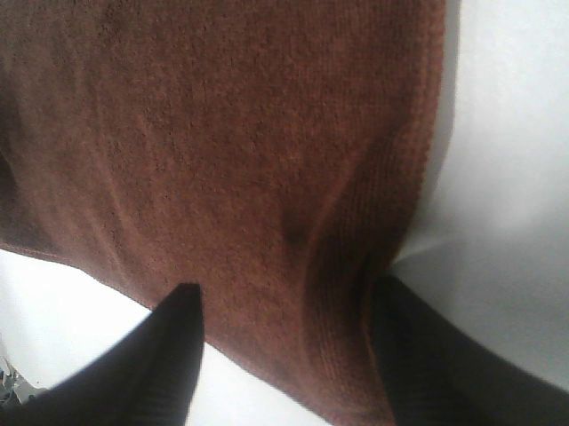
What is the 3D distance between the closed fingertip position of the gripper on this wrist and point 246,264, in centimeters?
3.3

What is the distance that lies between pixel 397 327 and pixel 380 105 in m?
0.050

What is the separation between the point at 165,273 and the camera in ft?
0.609

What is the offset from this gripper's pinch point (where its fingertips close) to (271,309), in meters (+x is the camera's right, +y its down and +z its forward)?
(-0.005, 0.005, 0.026)

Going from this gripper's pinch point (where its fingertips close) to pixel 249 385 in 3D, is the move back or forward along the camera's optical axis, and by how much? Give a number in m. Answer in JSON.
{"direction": "forward", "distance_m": 0.056}

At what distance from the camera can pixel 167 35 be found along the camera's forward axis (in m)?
0.143

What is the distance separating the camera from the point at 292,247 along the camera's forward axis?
0.131 meters

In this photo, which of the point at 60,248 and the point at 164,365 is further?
the point at 60,248

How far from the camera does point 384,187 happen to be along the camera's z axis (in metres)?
0.105

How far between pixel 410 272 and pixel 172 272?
10.3cm

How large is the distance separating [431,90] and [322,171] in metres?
0.034

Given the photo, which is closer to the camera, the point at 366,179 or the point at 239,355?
the point at 366,179

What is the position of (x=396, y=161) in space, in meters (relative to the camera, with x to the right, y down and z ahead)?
(0.026, -0.008, 0.102)

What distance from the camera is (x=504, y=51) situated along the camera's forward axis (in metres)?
0.086

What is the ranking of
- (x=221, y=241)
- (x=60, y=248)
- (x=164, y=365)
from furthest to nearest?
(x=60, y=248) > (x=221, y=241) > (x=164, y=365)

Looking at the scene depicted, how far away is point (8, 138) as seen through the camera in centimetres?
25.1

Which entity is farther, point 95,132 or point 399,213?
point 95,132

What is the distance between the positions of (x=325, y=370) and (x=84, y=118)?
0.460 ft

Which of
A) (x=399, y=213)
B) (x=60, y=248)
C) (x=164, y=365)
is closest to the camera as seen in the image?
(x=164, y=365)

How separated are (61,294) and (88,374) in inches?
9.52

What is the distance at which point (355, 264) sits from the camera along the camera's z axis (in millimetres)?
117

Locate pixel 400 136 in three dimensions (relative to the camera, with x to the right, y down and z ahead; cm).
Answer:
(2.6, -1.4, 10.0)

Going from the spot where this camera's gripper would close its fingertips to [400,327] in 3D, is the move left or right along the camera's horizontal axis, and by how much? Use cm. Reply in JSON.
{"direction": "right", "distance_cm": 2.5}

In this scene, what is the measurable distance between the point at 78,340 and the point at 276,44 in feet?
0.850

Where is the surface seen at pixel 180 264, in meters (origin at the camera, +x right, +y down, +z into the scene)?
(-0.042, 0.026, 0.177)

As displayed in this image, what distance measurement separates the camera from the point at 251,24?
0.395 ft

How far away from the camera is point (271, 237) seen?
0.449 ft
